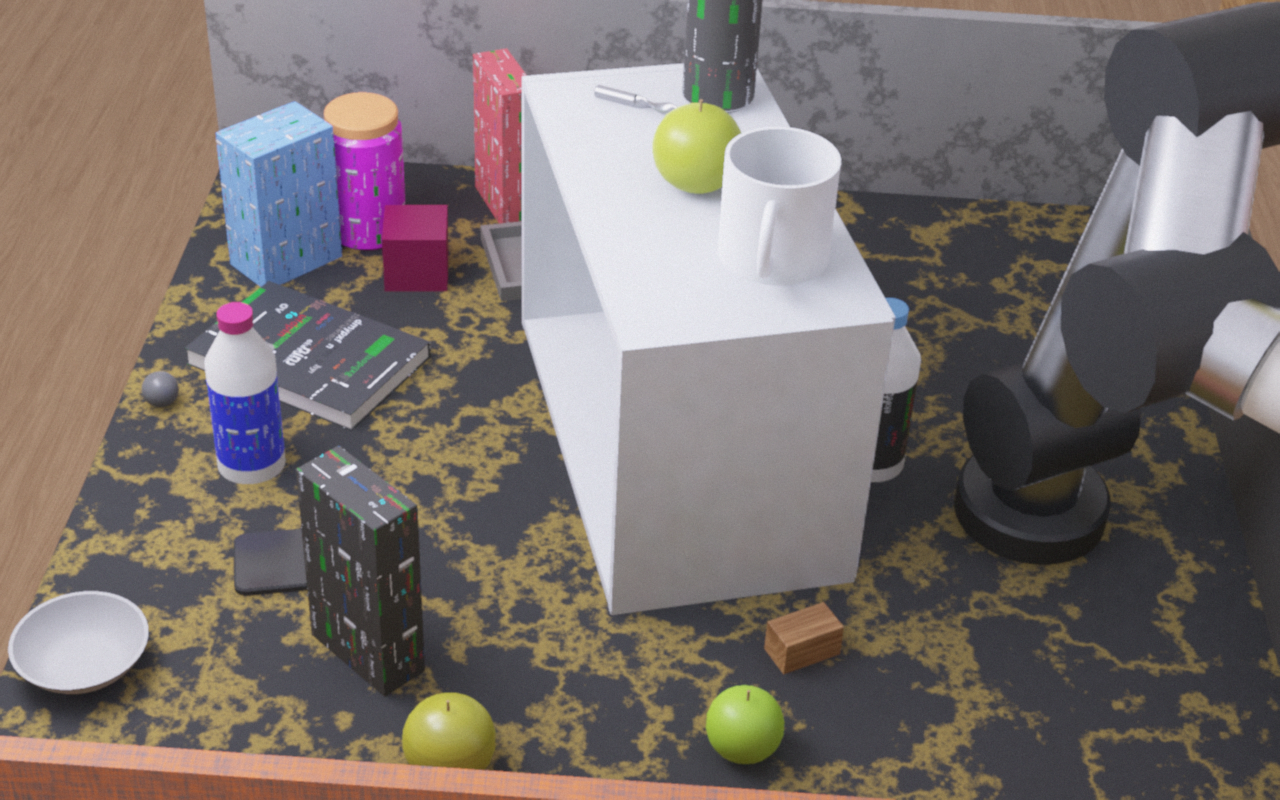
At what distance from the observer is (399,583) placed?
149.0 centimetres

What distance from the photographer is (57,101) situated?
3.76 metres

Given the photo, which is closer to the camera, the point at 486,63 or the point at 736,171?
the point at 736,171

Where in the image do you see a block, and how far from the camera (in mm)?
[803,638], 1572 mm

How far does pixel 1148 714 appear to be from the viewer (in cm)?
156.7

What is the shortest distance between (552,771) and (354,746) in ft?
0.51

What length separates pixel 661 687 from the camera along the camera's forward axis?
156.9 cm

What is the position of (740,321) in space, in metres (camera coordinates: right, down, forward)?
(0.078, -0.061, 1.491)

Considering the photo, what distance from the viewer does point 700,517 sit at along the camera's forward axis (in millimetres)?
1584

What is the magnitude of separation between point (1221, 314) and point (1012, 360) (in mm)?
656

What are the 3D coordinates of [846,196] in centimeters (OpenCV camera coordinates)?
(23.1, -22.7, 215.7)

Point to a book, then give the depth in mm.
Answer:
[326, 354], 1864 mm

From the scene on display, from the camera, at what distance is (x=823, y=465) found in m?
1.58

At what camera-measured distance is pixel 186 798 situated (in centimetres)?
129.2

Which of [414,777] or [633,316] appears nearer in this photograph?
[414,777]

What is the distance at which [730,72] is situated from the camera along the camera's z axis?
5.598ft

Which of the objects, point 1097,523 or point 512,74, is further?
point 512,74

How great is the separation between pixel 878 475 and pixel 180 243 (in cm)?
195.0

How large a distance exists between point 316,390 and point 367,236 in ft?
0.85
